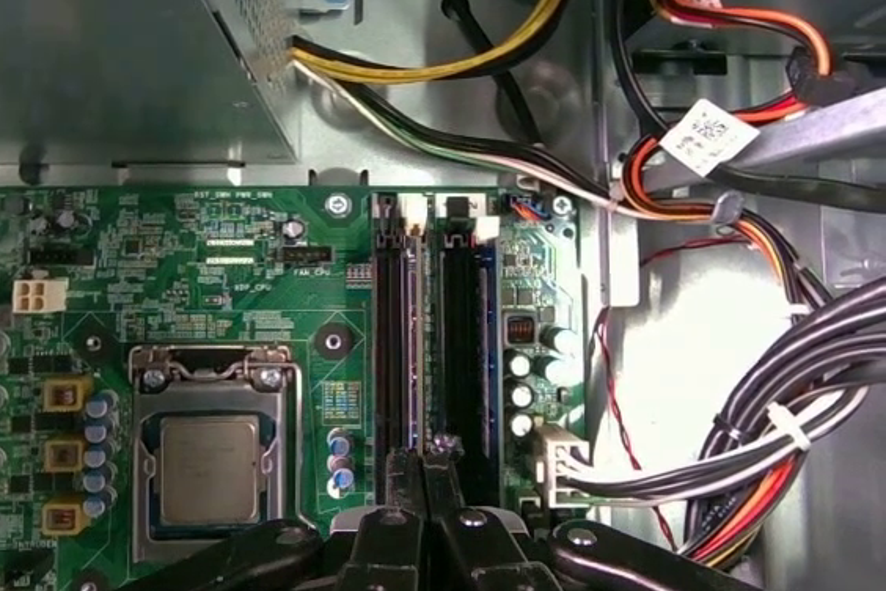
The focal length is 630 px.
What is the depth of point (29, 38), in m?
0.094
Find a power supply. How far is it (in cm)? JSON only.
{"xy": [40, 21], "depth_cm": 8.8}
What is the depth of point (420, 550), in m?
0.094
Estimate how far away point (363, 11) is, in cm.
21.7
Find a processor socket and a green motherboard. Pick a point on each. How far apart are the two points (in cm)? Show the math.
Processor socket: at (206, 461), depth ≈ 18.9 cm
Green motherboard: at (244, 255), depth ≈ 19.9 cm
Difference across the image ≈ 6.3 cm
Depth difference = 19.9 − 18.9 = 1.0 cm
Total distance = √(difference across the image² + depth difference²) = √(6.3² + 1.0²) = 6.4 cm
